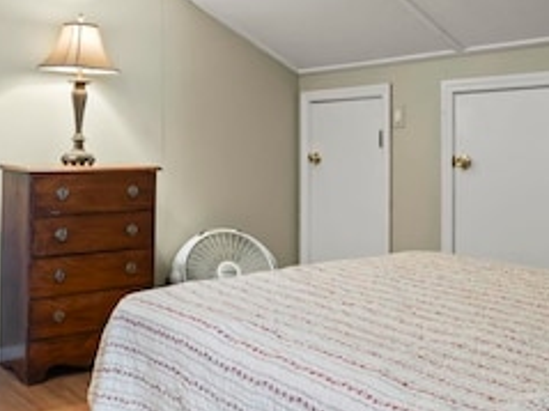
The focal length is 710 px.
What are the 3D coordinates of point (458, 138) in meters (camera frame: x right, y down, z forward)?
(0.82, -0.31, 3.26)

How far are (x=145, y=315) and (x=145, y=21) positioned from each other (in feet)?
6.95

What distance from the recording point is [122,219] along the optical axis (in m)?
2.93

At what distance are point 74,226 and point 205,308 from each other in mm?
1351

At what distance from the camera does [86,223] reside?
2819 millimetres

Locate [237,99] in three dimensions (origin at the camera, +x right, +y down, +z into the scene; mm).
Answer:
(-204, -570, 3772)

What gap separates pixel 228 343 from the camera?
1413 mm

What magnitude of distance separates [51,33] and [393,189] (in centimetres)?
179

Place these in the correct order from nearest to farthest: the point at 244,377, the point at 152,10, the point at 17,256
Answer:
1. the point at 244,377
2. the point at 17,256
3. the point at 152,10

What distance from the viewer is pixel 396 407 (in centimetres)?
108

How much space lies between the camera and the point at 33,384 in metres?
2.73

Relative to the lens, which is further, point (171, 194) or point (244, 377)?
point (171, 194)

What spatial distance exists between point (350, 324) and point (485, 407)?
0.47 m

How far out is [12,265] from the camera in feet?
9.28

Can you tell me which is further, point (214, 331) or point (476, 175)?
point (476, 175)

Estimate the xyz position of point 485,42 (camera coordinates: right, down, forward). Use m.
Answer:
(0.90, -0.70, 3.07)

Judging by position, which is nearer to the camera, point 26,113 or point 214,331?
point 214,331

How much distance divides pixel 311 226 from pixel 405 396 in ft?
9.56

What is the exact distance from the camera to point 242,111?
3796mm

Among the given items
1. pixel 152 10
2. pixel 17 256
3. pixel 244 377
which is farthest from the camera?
pixel 152 10

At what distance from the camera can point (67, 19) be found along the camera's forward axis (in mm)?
3119

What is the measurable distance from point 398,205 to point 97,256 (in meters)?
1.51

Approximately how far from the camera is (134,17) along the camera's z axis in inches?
131
